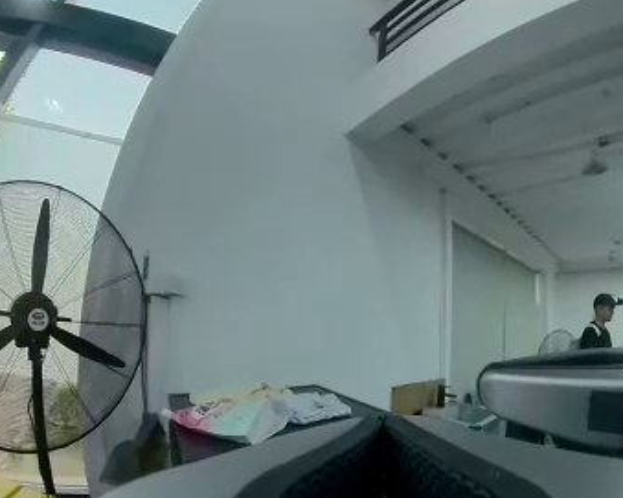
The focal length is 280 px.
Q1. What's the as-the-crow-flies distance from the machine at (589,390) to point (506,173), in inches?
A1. Roughly 108.6 in.

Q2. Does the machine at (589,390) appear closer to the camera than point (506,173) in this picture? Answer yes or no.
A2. Yes

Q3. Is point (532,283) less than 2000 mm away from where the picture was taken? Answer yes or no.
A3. No

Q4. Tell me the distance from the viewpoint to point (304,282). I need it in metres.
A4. Its depth is about 1.433 m.

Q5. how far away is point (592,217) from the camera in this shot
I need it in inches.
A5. Approximately 91.8 in.

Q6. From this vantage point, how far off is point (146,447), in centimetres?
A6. The camera is 79.8 cm from point (146,447).

